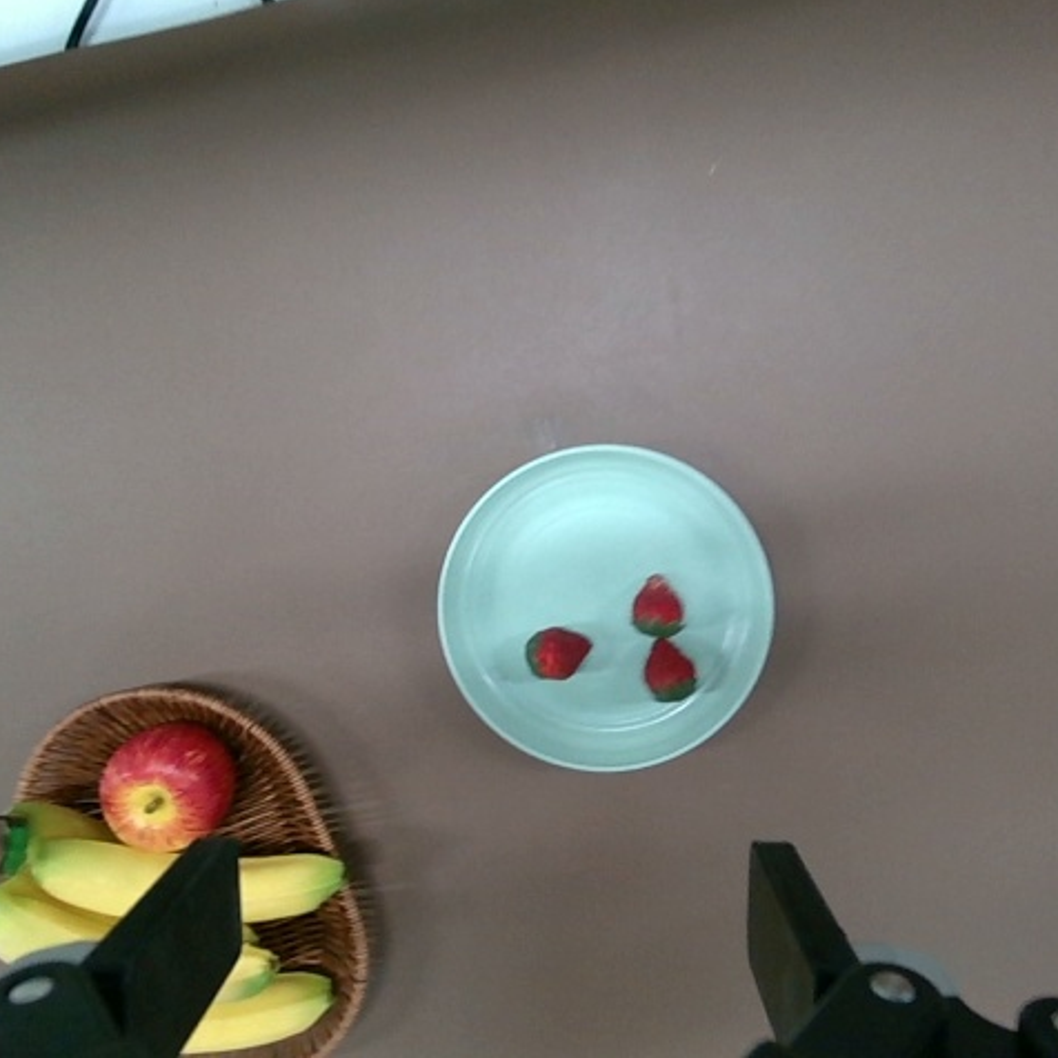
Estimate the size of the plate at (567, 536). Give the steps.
Real size ≈ 19.8 cm
Edges: (438, 607), (774, 607)
Size in the image = 774 − 438 = 336 px
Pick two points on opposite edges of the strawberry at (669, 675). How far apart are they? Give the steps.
Real size ≈ 3.2 cm
Edges: (649, 654), (688, 694)
Size in the image = √((688 − 649)² + (694 − 654)²) = 56 px
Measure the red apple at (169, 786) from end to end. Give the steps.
Real size ≈ 7.4 cm
Edges: (101, 786), (234, 786)
Size in the image = 234 − 101 = 133 px
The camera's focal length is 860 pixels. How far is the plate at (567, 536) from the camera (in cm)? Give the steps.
Depth = focal length × real size / size in the image = 860 × 19.8 / 336 = 50.7 cm
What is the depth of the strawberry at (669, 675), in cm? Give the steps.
Depth = focal length × real size / size in the image = 860 × 3.2 / 56 = 49.1 cm
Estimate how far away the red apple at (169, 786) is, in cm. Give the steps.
Depth = focal length × real size / size in the image = 860 × 7.4 / 133 = 47.8 cm
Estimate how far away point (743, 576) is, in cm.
51.0
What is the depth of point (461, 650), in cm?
52.6
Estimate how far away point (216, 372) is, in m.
0.54
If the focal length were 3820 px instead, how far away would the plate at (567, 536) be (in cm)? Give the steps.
Depth = focal length × real size / size in the image = 3820 × 19.8 / 336 = 225.1 cm
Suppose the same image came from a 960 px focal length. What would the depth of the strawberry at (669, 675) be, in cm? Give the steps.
Depth = focal length × real size / size in the image = 960 × 3.2 / 56 = 54.9 cm
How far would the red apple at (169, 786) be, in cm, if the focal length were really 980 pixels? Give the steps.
Depth = focal length × real size / size in the image = 980 × 7.4 / 133 = 54.5 cm
